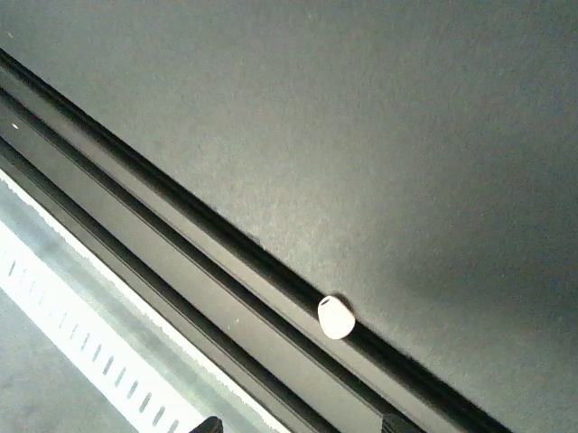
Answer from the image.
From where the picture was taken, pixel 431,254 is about one hundred sixty-four millimetres away.
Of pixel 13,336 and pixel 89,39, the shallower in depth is pixel 89,39.
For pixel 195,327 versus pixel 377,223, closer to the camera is pixel 377,223.
